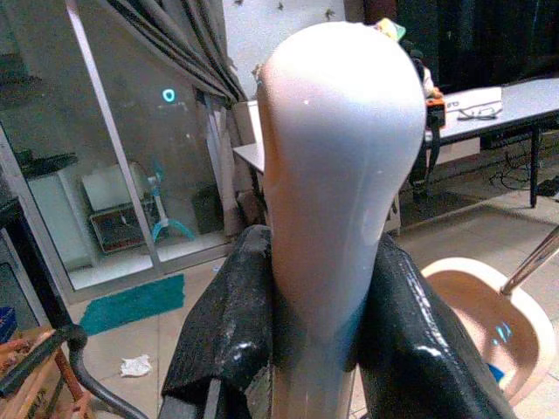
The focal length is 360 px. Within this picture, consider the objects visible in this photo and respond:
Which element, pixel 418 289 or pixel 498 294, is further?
pixel 498 294

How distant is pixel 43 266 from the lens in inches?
53.29

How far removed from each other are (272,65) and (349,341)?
0.056 metres

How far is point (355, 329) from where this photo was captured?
0.070 m

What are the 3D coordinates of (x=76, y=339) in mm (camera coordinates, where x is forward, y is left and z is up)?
(845, 502, -311)

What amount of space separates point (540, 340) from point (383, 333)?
628mm

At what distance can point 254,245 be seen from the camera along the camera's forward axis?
0.248 feet

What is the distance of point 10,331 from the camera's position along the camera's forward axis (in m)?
0.946

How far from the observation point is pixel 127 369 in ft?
3.946

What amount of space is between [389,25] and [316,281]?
2.939ft

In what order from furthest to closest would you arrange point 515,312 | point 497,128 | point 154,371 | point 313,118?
point 154,371 > point 497,128 > point 515,312 > point 313,118

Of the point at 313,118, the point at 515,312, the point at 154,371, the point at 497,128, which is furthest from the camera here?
the point at 154,371

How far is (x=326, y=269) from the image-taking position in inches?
2.42

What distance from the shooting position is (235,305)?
6.2 cm

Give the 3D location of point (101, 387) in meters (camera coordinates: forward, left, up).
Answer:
(1.012, 0.527, -0.511)

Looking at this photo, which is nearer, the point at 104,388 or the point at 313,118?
the point at 313,118

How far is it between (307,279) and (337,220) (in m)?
0.013

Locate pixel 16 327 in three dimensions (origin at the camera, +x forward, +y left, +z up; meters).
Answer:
(0.988, 0.757, -0.331)

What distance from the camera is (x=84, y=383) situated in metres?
0.976

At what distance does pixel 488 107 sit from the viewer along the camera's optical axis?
3.687 feet

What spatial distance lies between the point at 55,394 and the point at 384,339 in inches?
37.89

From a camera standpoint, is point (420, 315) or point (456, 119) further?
point (456, 119)

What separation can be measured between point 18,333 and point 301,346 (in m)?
1.247
